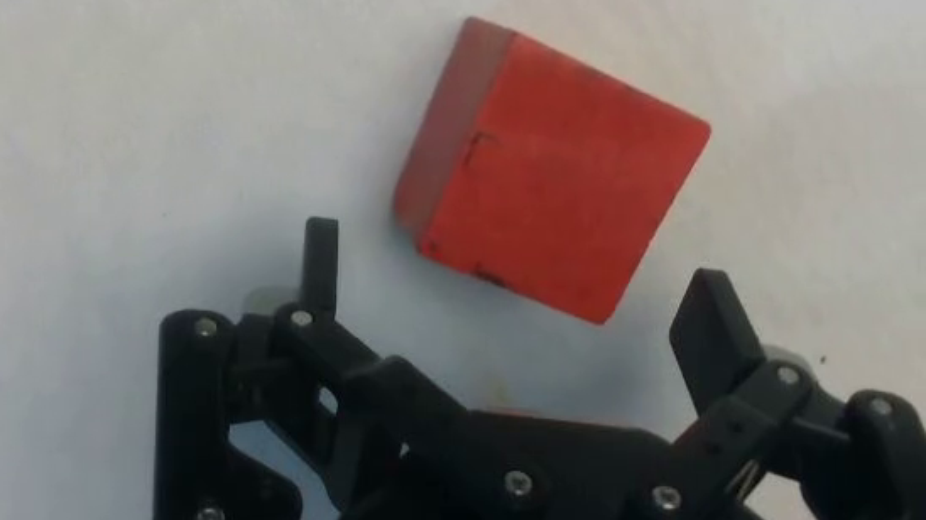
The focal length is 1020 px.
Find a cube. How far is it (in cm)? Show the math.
Pixel: (553, 169)
Opposite edges: (490, 280), (592, 68)
Apparent size = √((592 − 490)² + (280 − 68)²) = 235 px
Actual size ≈ 4.7 cm
Distance = focal length × actual size / apparent size = 1020 × 4.7 / 235 = 20.4 cm
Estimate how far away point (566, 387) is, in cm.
29.5
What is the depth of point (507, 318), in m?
0.284
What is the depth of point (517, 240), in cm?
22.1
